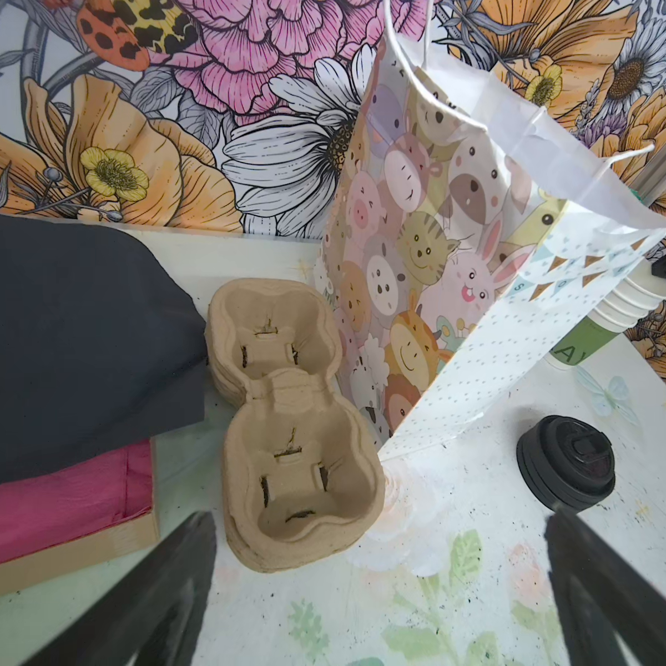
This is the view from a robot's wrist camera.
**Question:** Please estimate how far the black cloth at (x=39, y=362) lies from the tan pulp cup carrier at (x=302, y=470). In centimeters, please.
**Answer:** About 19.6 centimeters.

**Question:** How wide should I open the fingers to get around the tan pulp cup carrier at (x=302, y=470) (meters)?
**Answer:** About 0.096 meters.

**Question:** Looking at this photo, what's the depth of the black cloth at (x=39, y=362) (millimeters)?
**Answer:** About 258 millimeters.

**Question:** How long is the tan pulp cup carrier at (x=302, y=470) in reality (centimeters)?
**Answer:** About 21.1 centimeters.

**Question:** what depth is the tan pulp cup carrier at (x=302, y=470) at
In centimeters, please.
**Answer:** About 29.4 centimeters.

